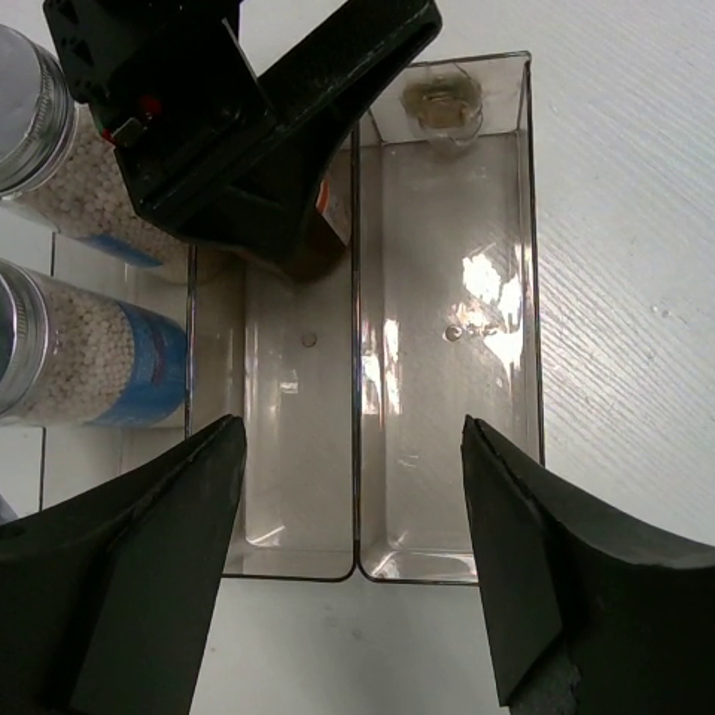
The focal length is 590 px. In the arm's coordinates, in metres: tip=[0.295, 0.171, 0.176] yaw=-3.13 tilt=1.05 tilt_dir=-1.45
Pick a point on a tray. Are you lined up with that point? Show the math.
Tray: at (322, 393)
Where the gripper would land if it went straight down: (419, 444)
Error right in the image ≈ -0.053 m
Error up in the image ≈ 0.027 m
Image right, in the arm's axes = (cos(yaw), sin(yaw)) = (cos(-3.13), sin(-3.13)) = (-1.000, -0.012)
Image up, in the arm's axes = (-sin(yaw), cos(yaw)) = (0.012, -1.000)
Move = error right × image right + error up × image up = -0.053 × (-1.000, -0.012) + 0.027 × (0.012, -1.000) = (0.053, -0.026) m
Goal = tip + move = (0.295, 0.171) + (0.053, -0.026) = (0.348, 0.145) m
Length of the move = √(0.053² + (-0.026)²) = 0.059 m
Lined up (within 0.02 m)? 0.059 ≥ 0.02, so no
